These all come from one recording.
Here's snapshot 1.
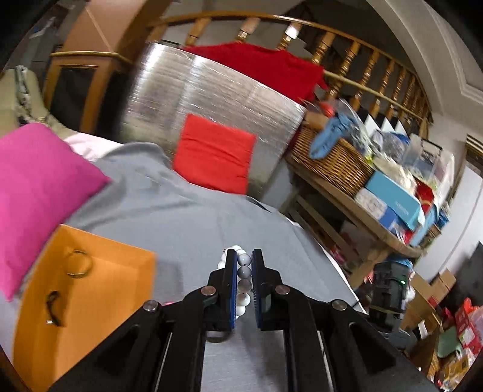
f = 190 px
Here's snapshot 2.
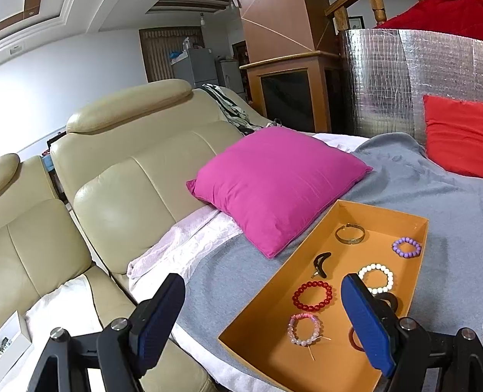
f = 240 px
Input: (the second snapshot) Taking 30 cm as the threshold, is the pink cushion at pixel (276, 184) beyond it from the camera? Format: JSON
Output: {"answer": true}
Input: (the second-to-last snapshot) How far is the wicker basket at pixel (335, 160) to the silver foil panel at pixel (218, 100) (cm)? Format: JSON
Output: {"answer_cm": 67.8}
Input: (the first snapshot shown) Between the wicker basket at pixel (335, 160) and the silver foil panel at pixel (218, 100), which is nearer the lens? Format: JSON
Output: {"answer": "wicker basket"}
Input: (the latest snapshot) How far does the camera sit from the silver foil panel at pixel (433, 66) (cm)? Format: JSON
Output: {"answer_cm": 66.6}
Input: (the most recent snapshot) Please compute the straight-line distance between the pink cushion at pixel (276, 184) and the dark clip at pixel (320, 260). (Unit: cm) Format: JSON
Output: {"answer_cm": 19.3}
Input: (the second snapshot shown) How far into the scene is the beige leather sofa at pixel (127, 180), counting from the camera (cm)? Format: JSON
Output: {"answer_cm": 62.0}
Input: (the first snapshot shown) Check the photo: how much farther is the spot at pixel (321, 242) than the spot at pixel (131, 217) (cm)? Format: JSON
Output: {"answer_cm": 65.9}
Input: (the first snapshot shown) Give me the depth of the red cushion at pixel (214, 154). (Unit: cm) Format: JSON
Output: {"answer_cm": 89.0}
